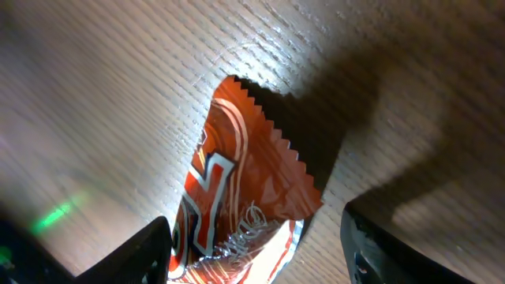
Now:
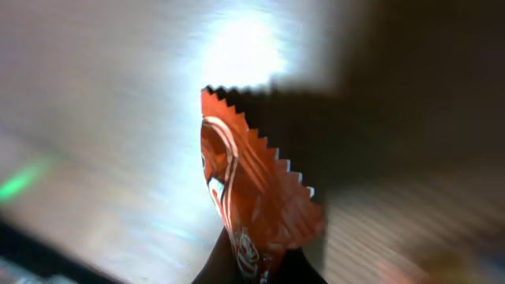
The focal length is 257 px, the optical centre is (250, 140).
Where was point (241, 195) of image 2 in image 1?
moved
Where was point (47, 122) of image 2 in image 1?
[143, 197]
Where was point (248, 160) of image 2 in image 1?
moved
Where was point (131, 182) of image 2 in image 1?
hidden
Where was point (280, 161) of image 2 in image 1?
on the gripper
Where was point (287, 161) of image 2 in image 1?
on the gripper
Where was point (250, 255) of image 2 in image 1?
on the gripper
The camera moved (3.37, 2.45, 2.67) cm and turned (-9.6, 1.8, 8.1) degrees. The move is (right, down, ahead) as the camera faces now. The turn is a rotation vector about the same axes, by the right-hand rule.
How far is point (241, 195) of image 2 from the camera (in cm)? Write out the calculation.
In image 1: it moved, so can't triangulate
Estimated depth ≈ 6.7 cm
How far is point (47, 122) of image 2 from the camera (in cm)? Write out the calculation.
In image 1: (143, 197)
Lens distortion: small
Without the rotation = (143, 197) rotated by (9.6, -1.8, -8.1) degrees = (143, 168)
Disparity in x = 143 − 47 = 96 px
Pixels from centre = 143 − 250 = -107 px
Depth = (focal length × move right − pixels from centre × move ahead) / disparity = (257 × 3.37 − (-107) × 2.67) / 96 = (866.09 − (-285.69)) / 96 = 1151.78 / 96 = 12.0 cm
